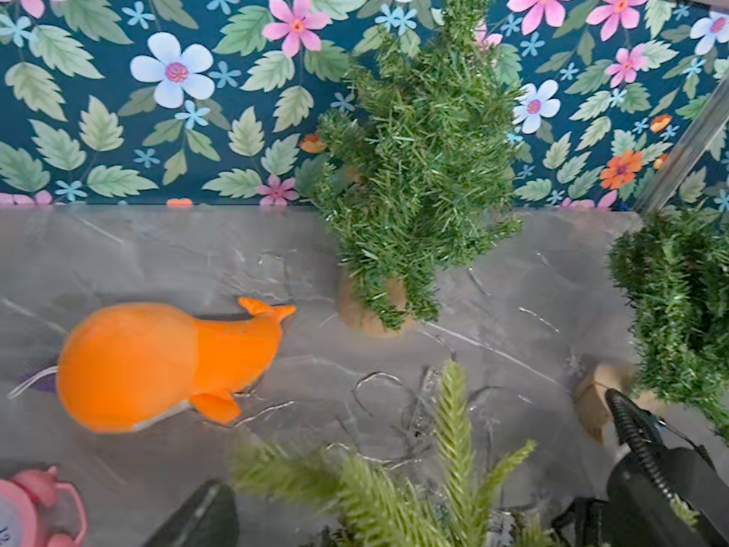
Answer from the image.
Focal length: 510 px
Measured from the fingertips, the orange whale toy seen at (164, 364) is 0.434 metres away.
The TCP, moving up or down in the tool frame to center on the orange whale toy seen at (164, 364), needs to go 0.225 metres down.
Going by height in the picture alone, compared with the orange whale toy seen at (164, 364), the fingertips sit lower.
